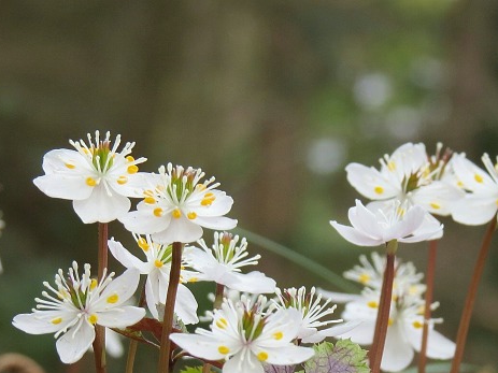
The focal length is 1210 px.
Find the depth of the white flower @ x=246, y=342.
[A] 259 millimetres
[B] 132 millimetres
[B] 132 millimetres
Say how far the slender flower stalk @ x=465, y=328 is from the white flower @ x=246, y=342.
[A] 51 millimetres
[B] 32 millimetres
[A] 51 millimetres
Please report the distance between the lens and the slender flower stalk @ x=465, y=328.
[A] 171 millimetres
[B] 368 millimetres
[A] 171 millimetres
